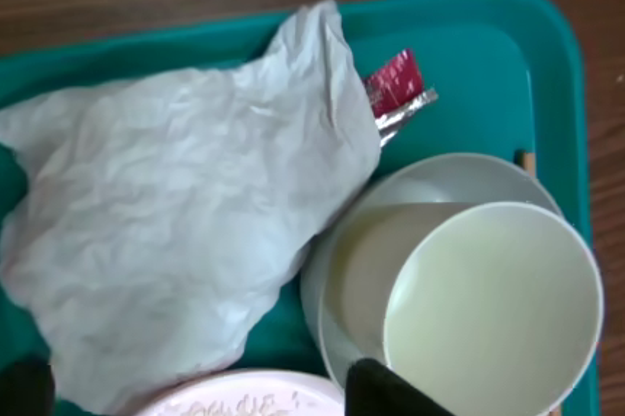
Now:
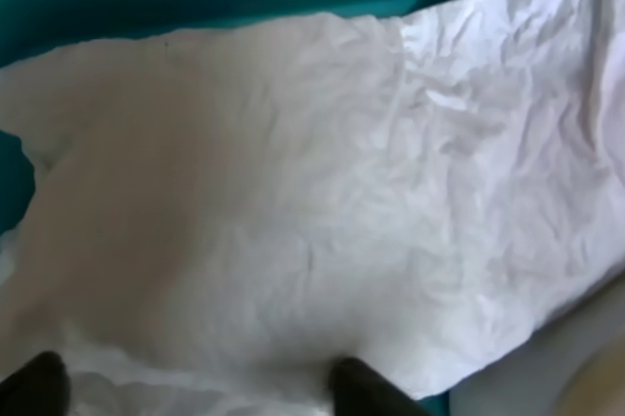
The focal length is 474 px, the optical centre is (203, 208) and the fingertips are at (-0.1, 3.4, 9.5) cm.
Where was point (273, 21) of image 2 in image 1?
[163, 73]
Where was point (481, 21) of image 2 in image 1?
[275, 69]
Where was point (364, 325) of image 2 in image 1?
[226, 227]
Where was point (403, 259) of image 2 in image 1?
[242, 190]
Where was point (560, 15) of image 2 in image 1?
[311, 65]
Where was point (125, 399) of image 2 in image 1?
[96, 296]
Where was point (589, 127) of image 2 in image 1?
[331, 119]
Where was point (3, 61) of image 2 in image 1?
[5, 104]
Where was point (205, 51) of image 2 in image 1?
[126, 91]
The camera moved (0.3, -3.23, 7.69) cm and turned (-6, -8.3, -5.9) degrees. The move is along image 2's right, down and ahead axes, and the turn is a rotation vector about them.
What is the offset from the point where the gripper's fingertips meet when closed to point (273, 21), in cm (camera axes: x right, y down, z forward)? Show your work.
In image 1: (163, 73)
Lens distortion: small
Without the rotation = (163, 73) rotated by (6, 8.3, 5.9) degrees = (249, 17)
Shift in x = 249 − 273 = -24 px
Pixels from centre = 249 − 203 = 46 px
Depth = (focal length × move right − pixels from centre × move ahead) ÷ shift = (474 × 0.3 − 46 × 7.69) ÷ (-24) = (142.2 − 353.74) ÷ (-24) = -211.54 ÷ (-24) = 8.8 cm
Right of the camera = (x − centre x) × depth ÷ focal length = (273 − 203) × 8.8 ÷ 474 = 1.3 cm
Down from the camera = (y − centre y) × depth ÷ focal length = (21 − 208) × 8.8 ÷ 474 = -3.5 cm
From the fingertips = (right, down, depth) − fingertips = (1.3, -3.5, 8.8) − (-0.1, 3.4, 9.5) = (1.4, -6.9, -0.7) cm
Would closing now pinch that exact spot? no
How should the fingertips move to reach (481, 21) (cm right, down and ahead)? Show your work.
In image 1: (275, 69)
Lens distortion: small
Without the rotation = (275, 69) rotated by (6, 8.3, 5.9) degrees = (369, 20)
Shift in x = 369 − 481 = -112 px
Pixels from centre = 369 − 203 = 166 px
Depth = (focal length × move right − pixels from centre × move ahead) ÷ shift = (474 × 0.3 − 166 × 7.69) ÷ (-112) = (142.2 − 1276.54) ÷ (-112) = -1134.34 ÷ (-112) = 10.1 cm
Right of the camera = (x − centre x) × depth ÷ focal length = (481 − 203) × 10.1 ÷ 474 = 5.9 cm
Down from the camera = (y − centre y) × depth ÷ focal length = (21 − 208) × 10.1 ÷ 474 = -4.0 cm
From the fingertips = (right, down, depth) − fingertips = (5.9, -4.0, 10.1) − (-0.1, 3.4, 9.5) = (6.0, -7.4, 0.6) cm
Would closing now pinch that exact spot? no
